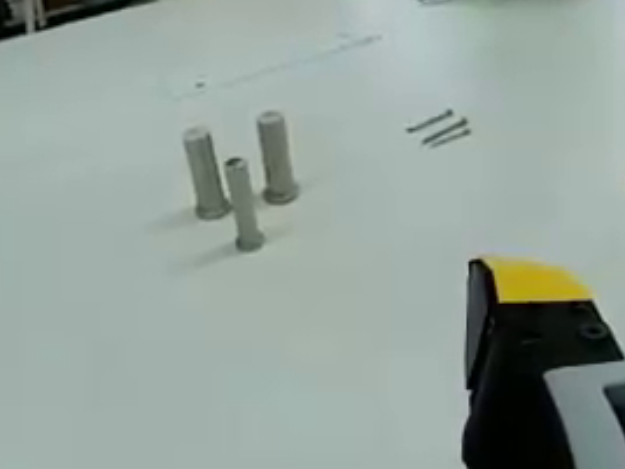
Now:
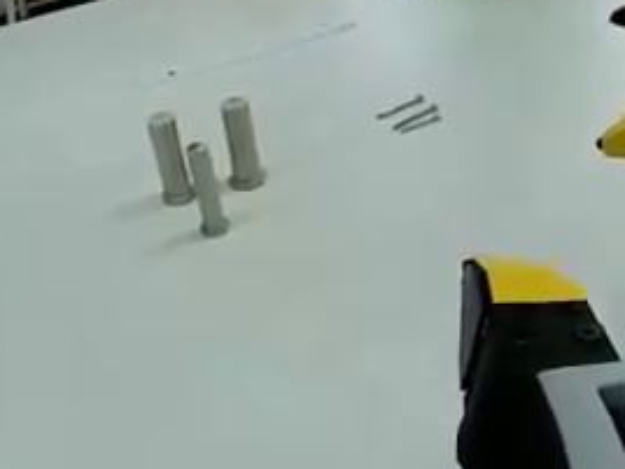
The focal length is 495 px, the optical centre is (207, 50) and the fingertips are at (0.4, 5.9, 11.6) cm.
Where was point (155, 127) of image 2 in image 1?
[190, 141]
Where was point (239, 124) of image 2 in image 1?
[274, 138]
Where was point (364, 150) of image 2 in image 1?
[396, 164]
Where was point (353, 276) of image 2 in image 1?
[386, 290]
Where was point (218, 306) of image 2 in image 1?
[252, 321]
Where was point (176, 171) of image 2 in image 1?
[210, 185]
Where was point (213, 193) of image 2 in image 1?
[249, 207]
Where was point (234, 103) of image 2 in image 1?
[270, 117]
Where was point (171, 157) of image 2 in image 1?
[205, 171]
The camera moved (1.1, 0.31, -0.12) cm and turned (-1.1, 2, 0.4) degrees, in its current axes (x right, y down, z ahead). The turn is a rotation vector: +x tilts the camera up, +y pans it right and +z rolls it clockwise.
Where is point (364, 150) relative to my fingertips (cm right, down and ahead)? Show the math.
Match in image 1: (396, 164)
Lens distortion: too large to triangulate
Estimated depth: about 35.8 cm
Right of the camera: about 12.0 cm
Down from the camera: about 7.6 cm
From the fingertips = (right, down, depth) - fingertips = (12.0, 7.6, 35.8) - (0.4, 5.9, 11.6) = (11.6, 1.7, 24.2) cm
Between the fingers? no
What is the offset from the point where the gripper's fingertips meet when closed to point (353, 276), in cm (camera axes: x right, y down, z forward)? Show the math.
Match in image 1: (386, 290)
Lens distortion: too large to triangulate
Estimated depth: about 24.1 cm
Right of the camera: about 8.0 cm
Down from the camera: about 12.3 cm
From the fingertips = (right, down, depth) - fingertips = (8.0, 12.3, 24.1) - (0.4, 5.9, 11.6) = (7.6, 6.4, 12.5) cm
Between the fingers? no
